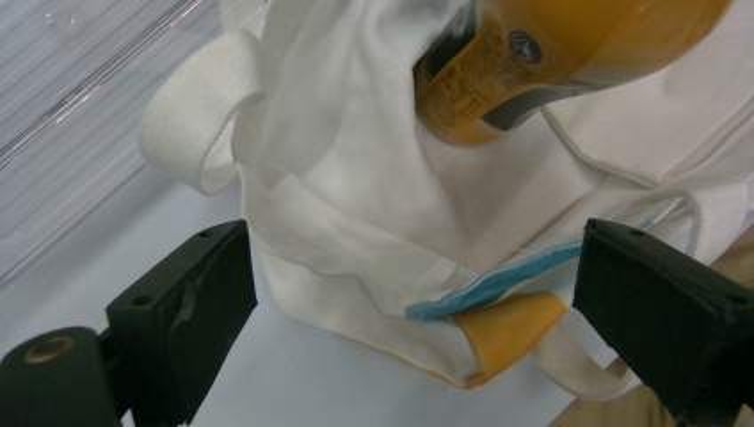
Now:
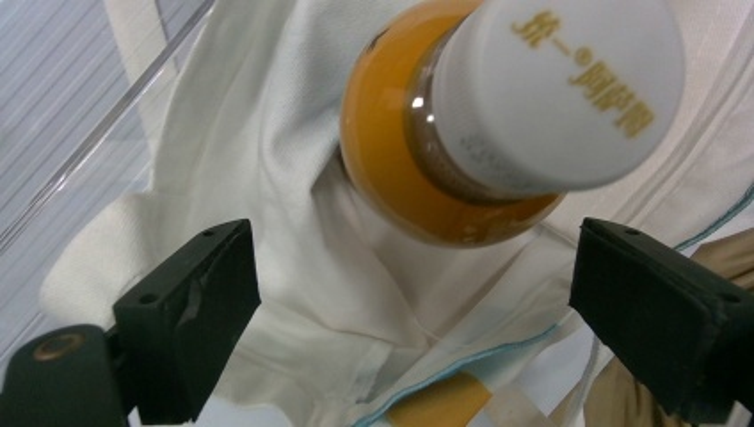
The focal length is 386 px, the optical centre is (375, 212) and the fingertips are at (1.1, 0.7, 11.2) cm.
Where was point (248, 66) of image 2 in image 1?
out of view
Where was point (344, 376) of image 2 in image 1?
[411, 281]
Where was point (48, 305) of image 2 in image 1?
[150, 127]
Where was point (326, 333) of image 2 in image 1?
[393, 240]
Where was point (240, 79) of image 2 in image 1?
out of view
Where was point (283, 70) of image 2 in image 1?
out of view
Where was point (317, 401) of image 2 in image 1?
[388, 295]
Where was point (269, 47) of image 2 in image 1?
out of view
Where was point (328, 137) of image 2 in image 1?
[427, 31]
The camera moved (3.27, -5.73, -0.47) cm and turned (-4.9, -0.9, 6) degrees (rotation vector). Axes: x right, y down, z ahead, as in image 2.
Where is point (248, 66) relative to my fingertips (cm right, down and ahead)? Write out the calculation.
Match in image 1: out of view, so can't triangulate
Estimated depth ≈ 16.5 cm
Right of the camera = (x - centre x) * depth / focal length = (248 - 375) * 16.5 / 386 = -5.4 cm
Down from the camera = (y - centre y) * depth / focal length = (66 - 212) * 16.5 / 386 = -6.2 cm
Offset = (right, down, depth) - fingertips = (-5.4, -6.2, 16.5) - (1.1, 0.7, 11.2) = (-6.5, -6.9, 5.3) cm
Between the fingers? no
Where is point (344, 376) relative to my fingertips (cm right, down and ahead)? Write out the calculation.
Match in image 1: (411, 281)
Lens distortion: small
With the camera's turn undone = (411, 281) rotated by (4.9, 0.9, -6) degrees = (422, 243)
Shift in y = 243 - 376 = -133 px
Pixels from centre = 243 - 212 = 31 px
Depth = (focal length * move down - pixels from centre * move ahead) / shift = (386 * (-5.73) - 31 * (-0.47)) / (-133) = (-2211.78 - (-14.57)) / (-133) = -2197.21 / (-133) = 16.5 cm
Right of the camera = (x - centre x) * depth / focal length = (344 - 375) * 16.5 / 386 = -1.3 cm
Down from the camera = (y - centre y) * depth / focal length = (376 - 212) * 16.5 / 386 = 7.0 cm
Offset = (right, down, depth) - fingertips = (-1.3, 7.0, 16.5) - (1.1, 0.7, 11.2) = (-2.4, 6.3, 5.3) cm
Between the fingers? no
